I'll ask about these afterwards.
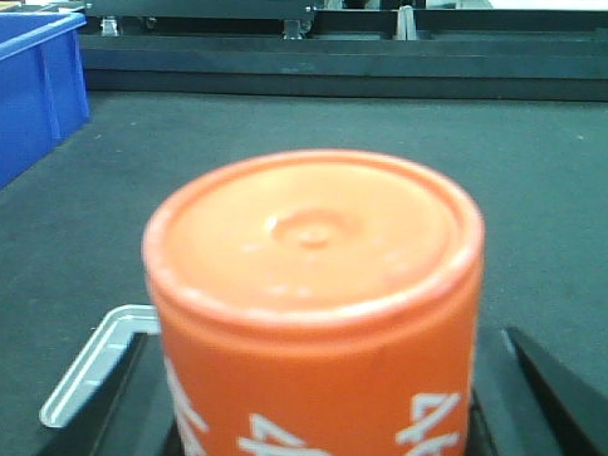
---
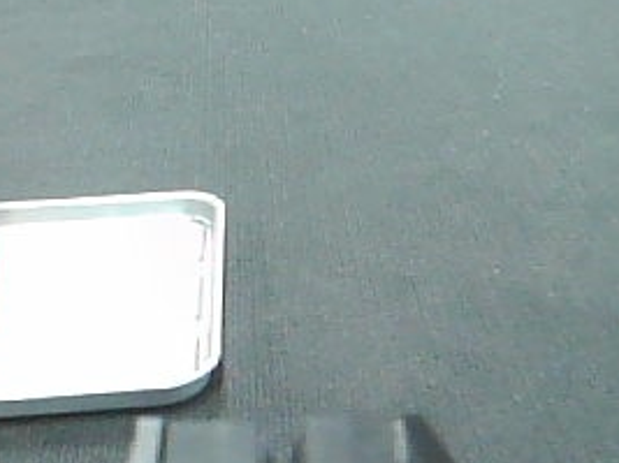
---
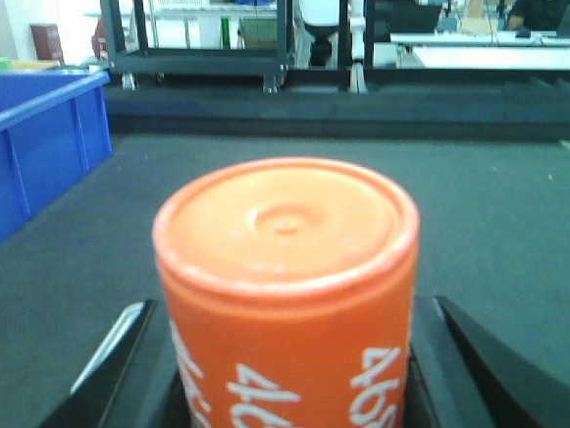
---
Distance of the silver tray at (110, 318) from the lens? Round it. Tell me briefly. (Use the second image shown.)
Depth: 41 cm.
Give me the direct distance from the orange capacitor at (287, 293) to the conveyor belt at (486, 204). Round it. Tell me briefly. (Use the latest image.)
I get 81 cm.
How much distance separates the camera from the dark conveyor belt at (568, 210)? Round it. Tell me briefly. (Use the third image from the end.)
Maybe 74 cm.
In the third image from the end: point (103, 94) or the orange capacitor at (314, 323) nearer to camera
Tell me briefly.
Closer: the orange capacitor at (314, 323)
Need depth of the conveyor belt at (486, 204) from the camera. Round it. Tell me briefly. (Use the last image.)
Roughly 81 cm.
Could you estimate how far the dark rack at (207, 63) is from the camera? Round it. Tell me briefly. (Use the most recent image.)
About 185 cm.
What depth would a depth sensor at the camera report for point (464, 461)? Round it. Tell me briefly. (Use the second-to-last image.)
Estimated at 34 cm.
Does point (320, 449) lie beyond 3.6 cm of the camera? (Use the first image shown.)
yes
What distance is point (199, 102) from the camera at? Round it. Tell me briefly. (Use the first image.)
113 cm, roughly.
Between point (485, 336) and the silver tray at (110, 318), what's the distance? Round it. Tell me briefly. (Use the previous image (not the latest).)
I get 13 cm.
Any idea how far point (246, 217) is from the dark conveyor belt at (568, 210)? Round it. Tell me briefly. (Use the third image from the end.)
Straight line: 73 cm.
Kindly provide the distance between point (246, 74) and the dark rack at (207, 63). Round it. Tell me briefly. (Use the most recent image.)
16 cm
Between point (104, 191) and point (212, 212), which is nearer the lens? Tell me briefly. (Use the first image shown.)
It's point (212, 212).
